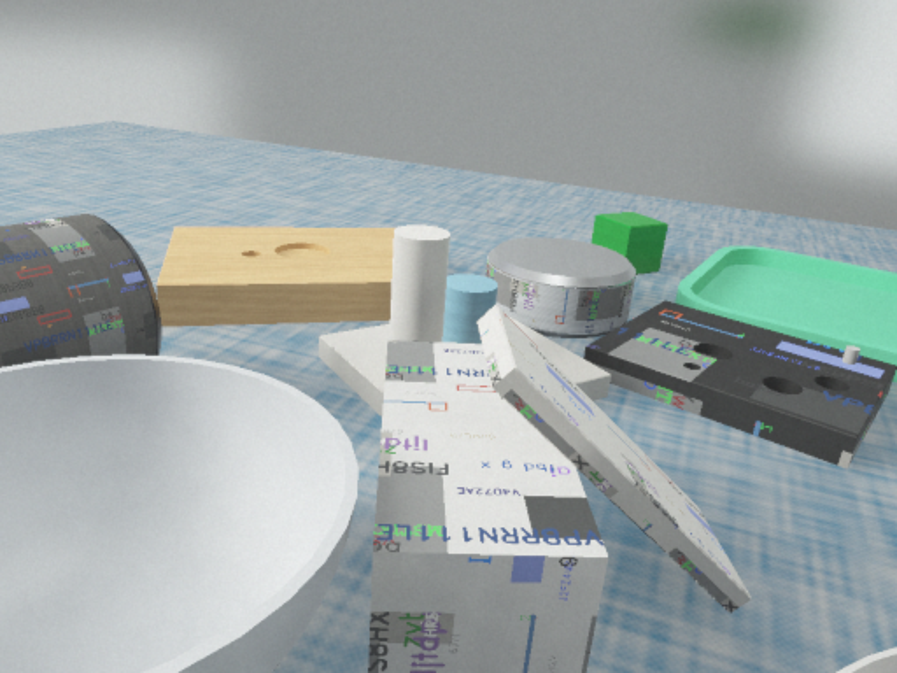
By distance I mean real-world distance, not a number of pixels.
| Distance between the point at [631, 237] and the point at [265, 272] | 9.8 in |
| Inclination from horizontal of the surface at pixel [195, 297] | 90° |
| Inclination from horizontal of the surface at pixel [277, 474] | 64° |
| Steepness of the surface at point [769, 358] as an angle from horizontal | 0° |
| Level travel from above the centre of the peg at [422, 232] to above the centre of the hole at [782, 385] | 6.5 in |
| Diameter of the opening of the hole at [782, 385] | 0.7 in |
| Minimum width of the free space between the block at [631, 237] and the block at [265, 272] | 5.4 in |
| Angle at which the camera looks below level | 23° |
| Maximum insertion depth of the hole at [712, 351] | 0.2 in |
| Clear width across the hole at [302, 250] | 1.3 in |
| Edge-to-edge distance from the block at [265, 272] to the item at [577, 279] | 1.2 in |
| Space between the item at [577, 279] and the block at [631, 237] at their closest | 2.1 in |
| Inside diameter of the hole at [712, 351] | 0.8 in |
